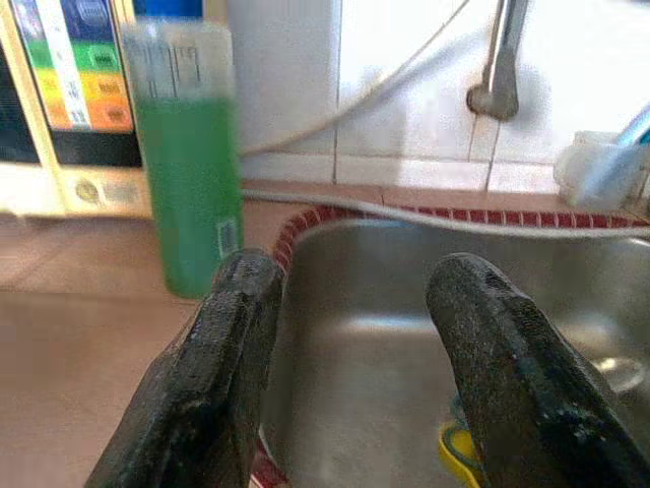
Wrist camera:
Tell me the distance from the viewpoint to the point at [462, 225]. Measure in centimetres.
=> The distance from the camera to the point at [462, 225] is 42.6 cm.
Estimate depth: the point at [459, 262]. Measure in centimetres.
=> The picture puts the point at [459, 262] at a depth of 9.9 cm.
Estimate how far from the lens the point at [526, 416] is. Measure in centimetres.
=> The point at [526, 416] sits 6.1 cm from the camera.
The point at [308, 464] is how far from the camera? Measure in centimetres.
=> The distance from the camera to the point at [308, 464] is 32.4 cm.
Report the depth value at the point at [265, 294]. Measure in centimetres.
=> The point at [265, 294] has a depth from the camera of 8.5 cm.
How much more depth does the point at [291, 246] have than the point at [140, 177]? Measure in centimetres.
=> The distance from the camera to the point at [291, 246] exceeds that to the point at [140, 177] by 5.8 cm.
